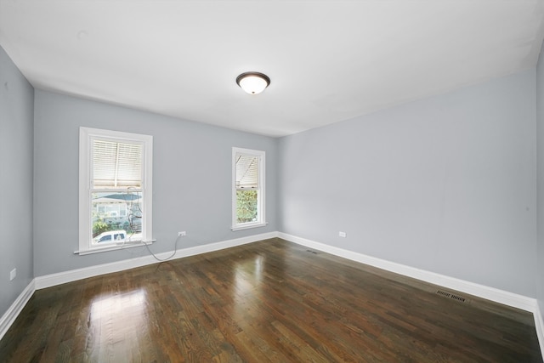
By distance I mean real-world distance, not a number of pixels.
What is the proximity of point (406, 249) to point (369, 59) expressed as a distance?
9.25ft

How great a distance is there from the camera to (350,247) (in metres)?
4.16

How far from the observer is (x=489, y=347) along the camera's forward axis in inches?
75.3

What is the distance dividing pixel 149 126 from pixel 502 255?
17.7ft

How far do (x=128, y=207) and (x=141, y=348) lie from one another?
245 cm

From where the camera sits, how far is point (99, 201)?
11.2 ft

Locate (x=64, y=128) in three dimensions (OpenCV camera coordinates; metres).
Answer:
(-2.97, -0.75, 3.11)

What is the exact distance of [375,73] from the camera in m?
2.53

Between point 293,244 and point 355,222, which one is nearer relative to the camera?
point 355,222

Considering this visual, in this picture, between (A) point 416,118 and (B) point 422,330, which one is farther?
(A) point 416,118

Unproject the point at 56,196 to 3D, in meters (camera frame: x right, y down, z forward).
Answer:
(-3.02, 0.21, 3.06)

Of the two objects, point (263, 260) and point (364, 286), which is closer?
point (364, 286)

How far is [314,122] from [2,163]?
4.34 metres

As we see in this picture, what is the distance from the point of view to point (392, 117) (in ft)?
11.8

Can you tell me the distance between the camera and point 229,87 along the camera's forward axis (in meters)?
2.90

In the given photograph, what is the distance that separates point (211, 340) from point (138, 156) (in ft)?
10.3

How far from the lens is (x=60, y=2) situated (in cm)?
156

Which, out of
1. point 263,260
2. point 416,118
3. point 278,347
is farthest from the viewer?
point 263,260

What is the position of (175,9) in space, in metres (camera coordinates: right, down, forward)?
(-0.71, -1.27, 1.61)

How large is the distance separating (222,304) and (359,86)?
3.21 meters

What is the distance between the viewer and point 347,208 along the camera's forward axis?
425 cm

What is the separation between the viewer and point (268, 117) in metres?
4.17

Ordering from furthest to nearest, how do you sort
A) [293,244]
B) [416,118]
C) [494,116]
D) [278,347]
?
[293,244]
[416,118]
[494,116]
[278,347]
